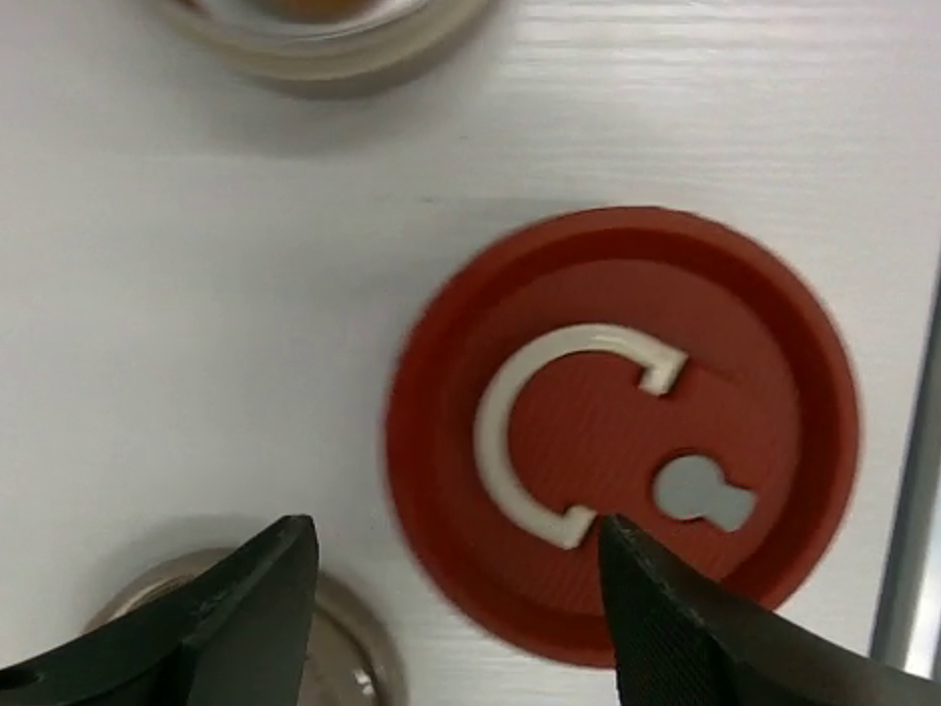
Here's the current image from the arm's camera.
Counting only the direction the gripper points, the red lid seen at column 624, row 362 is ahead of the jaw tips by five centimetres.
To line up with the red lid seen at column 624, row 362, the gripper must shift right.
